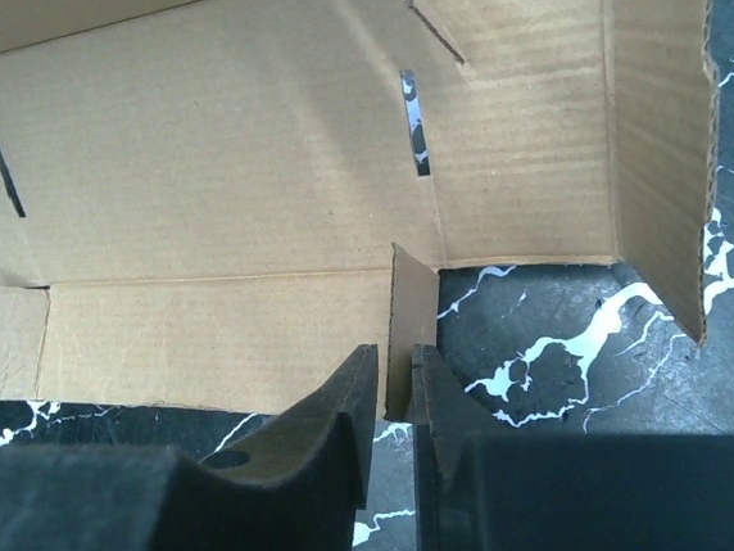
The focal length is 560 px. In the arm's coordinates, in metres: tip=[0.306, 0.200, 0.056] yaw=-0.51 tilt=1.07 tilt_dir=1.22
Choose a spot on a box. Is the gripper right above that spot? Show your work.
Box: pixel (172, 226)
Spot straight below the gripper: (427, 363)
Offset right in the picture ≈ -0.099 m
Offset up in the picture ≈ 0.054 m
Picture right, in the arm's axes = (cos(yaw), sin(yaw)) = (cos(-0.51), sin(-0.51)) = (0.873, -0.488)
Picture up, in the arm's axes = (-sin(yaw), cos(yaw)) = (0.488, 0.873)
Move = offset right × picture right + offset up × picture up = -0.099 × (0.873, -0.488) + 0.054 × (0.488, 0.873) = (-0.060, 0.095) m
New position = tip + move = (0.306, 0.200) + (-0.060, 0.095) = (0.246, 0.295) m
Distance to move = √((-0.060)² + 0.095²) = 0.112 m
Lined up (within 0.02 m)? 0.112 ≥ 0.02, so no
